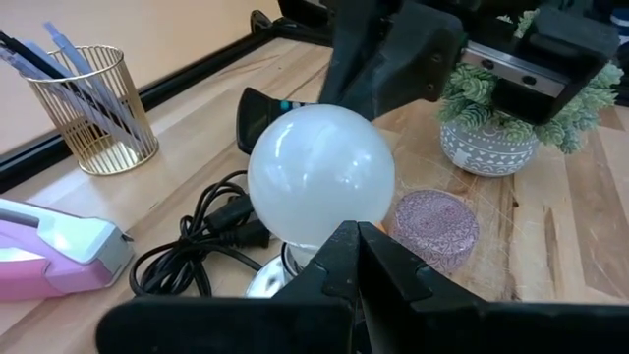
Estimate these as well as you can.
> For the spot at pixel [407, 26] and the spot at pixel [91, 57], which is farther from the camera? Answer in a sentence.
It would be the spot at pixel [91, 57].
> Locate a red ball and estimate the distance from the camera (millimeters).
I can't see the red ball here.
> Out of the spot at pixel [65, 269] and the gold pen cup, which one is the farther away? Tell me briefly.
The gold pen cup, I'd say.
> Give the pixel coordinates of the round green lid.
There isn't a round green lid in this view.
